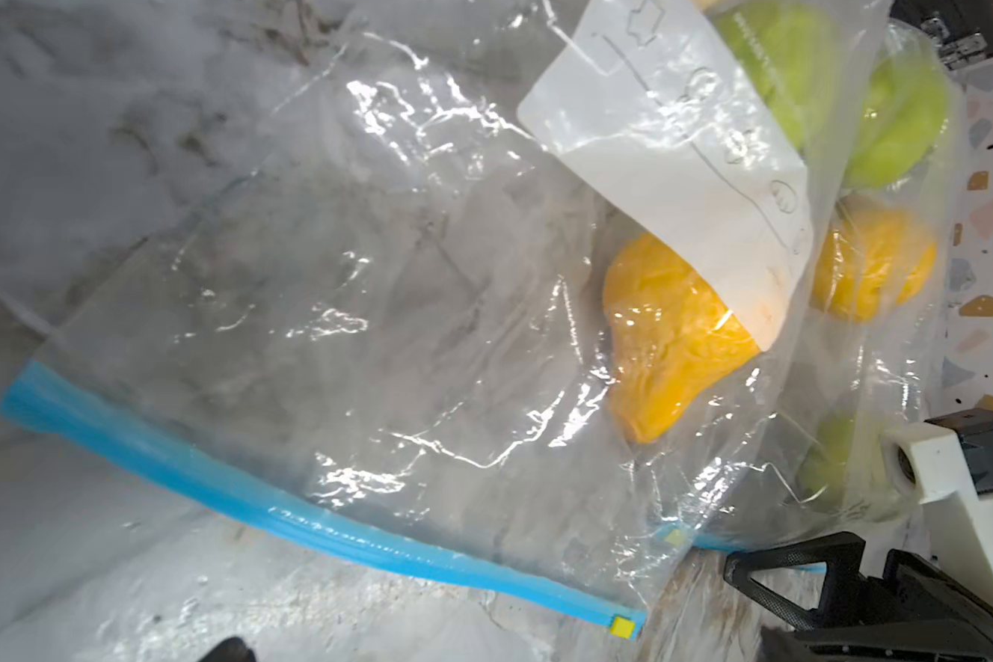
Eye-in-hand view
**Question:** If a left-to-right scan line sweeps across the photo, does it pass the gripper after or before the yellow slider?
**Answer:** Before.

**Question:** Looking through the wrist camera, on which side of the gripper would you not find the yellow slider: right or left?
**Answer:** Left.

